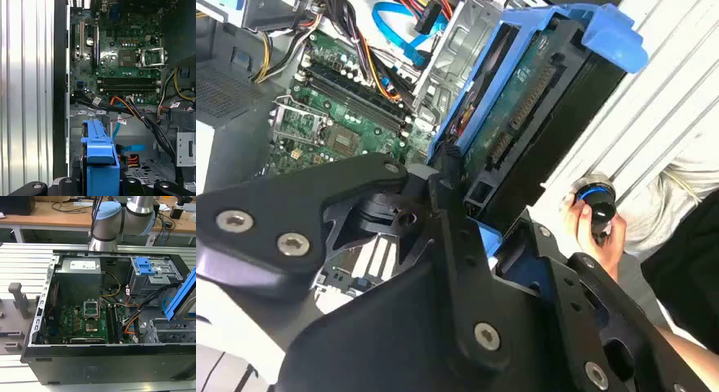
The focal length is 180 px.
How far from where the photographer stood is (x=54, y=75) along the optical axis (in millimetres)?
299

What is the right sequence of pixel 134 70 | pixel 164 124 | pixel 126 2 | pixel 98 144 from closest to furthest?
1. pixel 98 144
2. pixel 126 2
3. pixel 164 124
4. pixel 134 70

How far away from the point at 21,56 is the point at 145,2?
1.093 feet

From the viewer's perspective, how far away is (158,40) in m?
0.483

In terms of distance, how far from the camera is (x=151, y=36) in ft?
1.585

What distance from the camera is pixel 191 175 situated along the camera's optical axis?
346mm

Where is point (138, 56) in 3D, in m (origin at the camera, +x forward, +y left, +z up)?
(0.478, -0.104, 0.107)

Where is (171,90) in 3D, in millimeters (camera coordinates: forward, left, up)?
(494, -195, 21)

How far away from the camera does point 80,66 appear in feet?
1.519

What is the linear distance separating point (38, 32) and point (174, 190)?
480 millimetres

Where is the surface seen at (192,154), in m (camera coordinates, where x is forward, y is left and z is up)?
(0.332, -0.168, -0.102)

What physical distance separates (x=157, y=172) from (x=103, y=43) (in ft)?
1.103

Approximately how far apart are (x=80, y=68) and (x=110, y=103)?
121mm

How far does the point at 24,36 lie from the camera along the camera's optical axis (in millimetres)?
470

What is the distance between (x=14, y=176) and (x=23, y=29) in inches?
15.50

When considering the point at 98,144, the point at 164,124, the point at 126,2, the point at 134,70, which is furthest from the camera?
the point at 134,70

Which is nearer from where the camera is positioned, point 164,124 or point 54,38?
point 54,38

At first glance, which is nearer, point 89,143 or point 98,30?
point 89,143

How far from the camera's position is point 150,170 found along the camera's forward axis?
0.419 m

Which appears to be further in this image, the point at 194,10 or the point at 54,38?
the point at 194,10

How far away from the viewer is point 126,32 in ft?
1.568

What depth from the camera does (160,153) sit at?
47.9 centimetres

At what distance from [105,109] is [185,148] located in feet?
0.561
